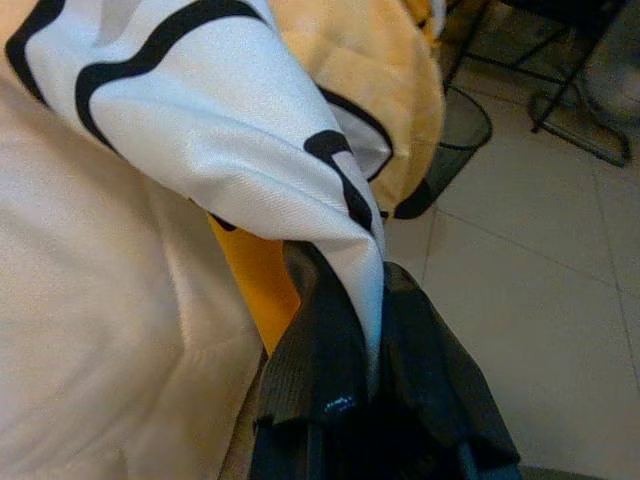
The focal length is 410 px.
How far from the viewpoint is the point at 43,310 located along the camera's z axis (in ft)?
0.37

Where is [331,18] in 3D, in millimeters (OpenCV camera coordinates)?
(4, -112, 203)

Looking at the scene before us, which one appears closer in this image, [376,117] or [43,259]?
[43,259]

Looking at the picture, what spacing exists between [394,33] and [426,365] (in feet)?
0.77

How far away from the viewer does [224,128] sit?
77mm

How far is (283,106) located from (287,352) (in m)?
0.05

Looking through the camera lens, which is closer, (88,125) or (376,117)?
(88,125)

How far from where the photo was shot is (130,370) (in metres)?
0.12

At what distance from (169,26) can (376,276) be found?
0.07 m

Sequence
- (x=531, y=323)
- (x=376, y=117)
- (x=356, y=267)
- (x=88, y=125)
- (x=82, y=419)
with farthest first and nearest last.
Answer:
1. (x=531, y=323)
2. (x=376, y=117)
3. (x=82, y=419)
4. (x=88, y=125)
5. (x=356, y=267)

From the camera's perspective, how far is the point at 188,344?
14.0cm

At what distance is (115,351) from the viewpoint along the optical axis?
0.397 feet

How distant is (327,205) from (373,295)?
0.060 ft

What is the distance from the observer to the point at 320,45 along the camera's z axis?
198 mm

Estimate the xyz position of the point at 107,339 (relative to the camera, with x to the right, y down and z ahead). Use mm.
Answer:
(-64, 29, 121)

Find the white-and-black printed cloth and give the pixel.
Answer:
(249, 121)

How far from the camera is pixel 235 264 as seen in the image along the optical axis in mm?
118

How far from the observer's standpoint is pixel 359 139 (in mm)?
241
